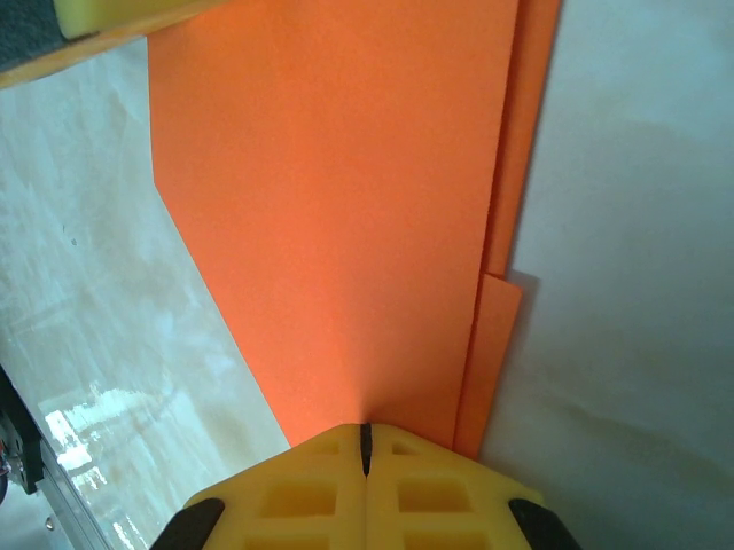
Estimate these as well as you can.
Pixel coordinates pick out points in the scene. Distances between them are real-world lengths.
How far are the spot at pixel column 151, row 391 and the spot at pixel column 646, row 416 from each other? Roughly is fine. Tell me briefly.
Straight line: 16 cm.
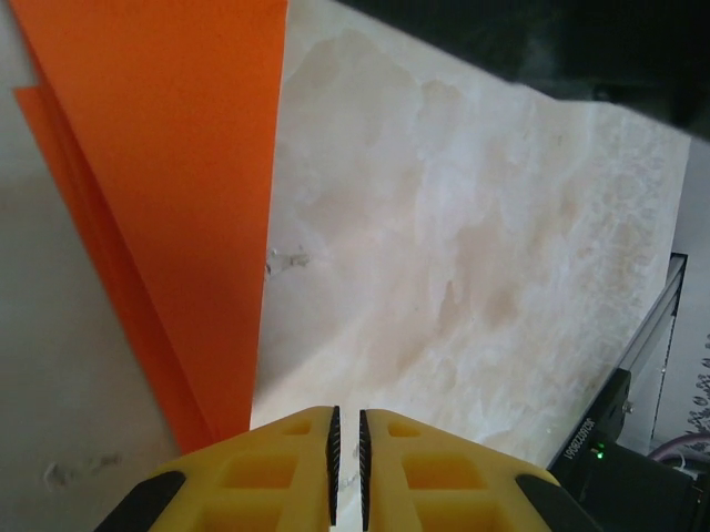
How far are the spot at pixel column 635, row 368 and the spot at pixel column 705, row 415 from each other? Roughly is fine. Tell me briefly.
Straight line: 25 cm.
